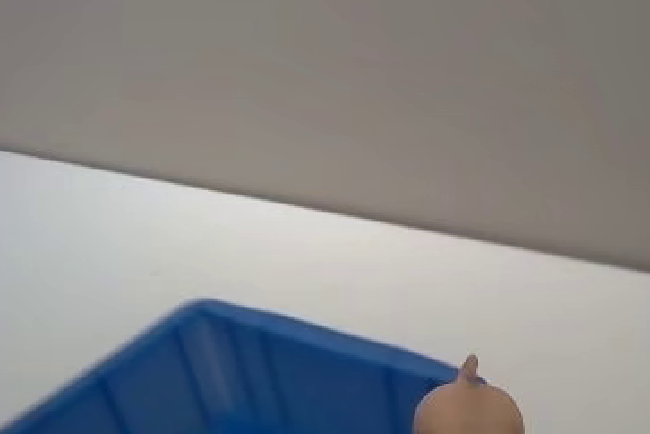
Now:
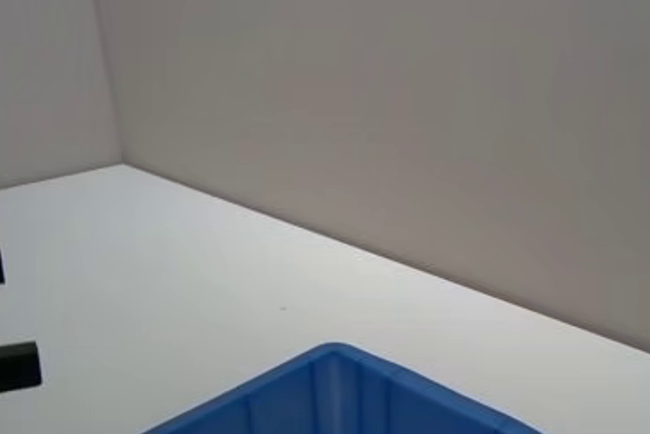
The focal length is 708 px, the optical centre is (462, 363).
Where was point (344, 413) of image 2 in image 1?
[227, 375]
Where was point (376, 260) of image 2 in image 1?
[252, 204]
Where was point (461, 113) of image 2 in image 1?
[308, 24]
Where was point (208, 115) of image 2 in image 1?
[33, 71]
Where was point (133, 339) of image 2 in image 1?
out of view
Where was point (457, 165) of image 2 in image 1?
[317, 84]
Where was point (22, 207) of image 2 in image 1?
out of view
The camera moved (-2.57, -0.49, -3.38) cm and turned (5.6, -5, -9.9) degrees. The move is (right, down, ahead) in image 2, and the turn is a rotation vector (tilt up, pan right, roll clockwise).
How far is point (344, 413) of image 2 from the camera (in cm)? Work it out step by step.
Match in image 1: (227, 375)
Lens distortion: small
Without the rotation = (227, 375) rotated by (-5.6, 5, 9.9) degrees = (288, 408)
Disparity in x = 288 - 344 = -56 px
Pixels from centre = 288 - 462 = -174 px
Depth = (focal length * move right - pixels from centre * move ahead) / disparity = (708 * (-2.57) - (-174) * (-3.38)) / (-56) = (-1819.56 - 588.12) / (-56) = -2407.68 / (-56) = 43.0 cm
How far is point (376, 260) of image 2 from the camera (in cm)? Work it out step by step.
Match in image 1: (252, 204)
Lens distortion: small
Without the rotation = (252, 204) rotated by (-5.6, 5, 9.9) degrees = (344, 250)
Disparity in x = 344 - 376 = -32 px
Pixels from centre = 344 - 462 = -118 px
Depth = (focal length * move right - pixels from centre * move ahead) / disparity = (708 * (-2.57) - (-118) * (-3.38)) / (-32) = (-1819.56 - 398.84) / (-32) = -2218.4 / (-32) = 69.3 cm
